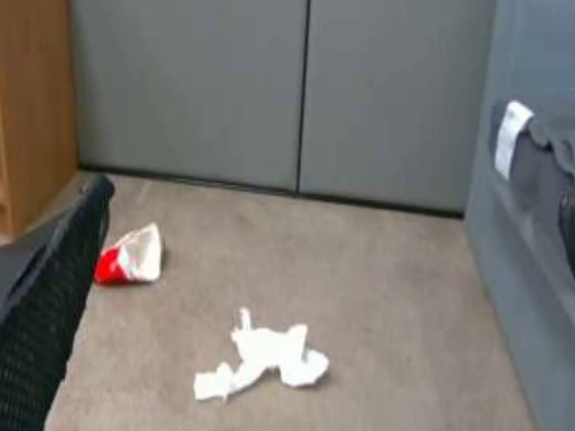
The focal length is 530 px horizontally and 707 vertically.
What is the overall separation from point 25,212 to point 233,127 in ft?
1.602

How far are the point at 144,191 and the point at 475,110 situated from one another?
809 mm

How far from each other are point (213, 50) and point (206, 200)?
27.0 centimetres

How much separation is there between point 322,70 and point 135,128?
48.0cm

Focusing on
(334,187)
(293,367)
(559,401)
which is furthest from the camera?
(334,187)

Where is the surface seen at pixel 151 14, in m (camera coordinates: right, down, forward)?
(-0.321, -0.354, 1.241)

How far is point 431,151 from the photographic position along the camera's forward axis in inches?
49.99

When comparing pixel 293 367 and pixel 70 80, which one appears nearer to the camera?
pixel 293 367

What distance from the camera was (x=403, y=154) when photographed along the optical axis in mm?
1280

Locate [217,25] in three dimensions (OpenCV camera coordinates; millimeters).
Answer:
(-165, -334, 1237)

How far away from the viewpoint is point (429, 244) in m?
1.189

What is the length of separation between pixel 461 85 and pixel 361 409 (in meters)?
0.693

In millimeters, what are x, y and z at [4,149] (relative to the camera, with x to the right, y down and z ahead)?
(-548, -95, 1023)

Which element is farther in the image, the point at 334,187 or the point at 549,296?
the point at 334,187

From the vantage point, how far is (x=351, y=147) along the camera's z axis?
1.293 metres

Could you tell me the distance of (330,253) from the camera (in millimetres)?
1122

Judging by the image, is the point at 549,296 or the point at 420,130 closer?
the point at 549,296

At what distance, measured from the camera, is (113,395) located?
0.760 metres

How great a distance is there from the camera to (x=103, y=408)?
741mm

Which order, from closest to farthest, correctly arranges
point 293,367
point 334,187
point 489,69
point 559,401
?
point 559,401 → point 293,367 → point 489,69 → point 334,187

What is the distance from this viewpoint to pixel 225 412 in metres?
0.749

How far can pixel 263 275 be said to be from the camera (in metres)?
1.034

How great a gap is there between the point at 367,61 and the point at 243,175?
0.377m
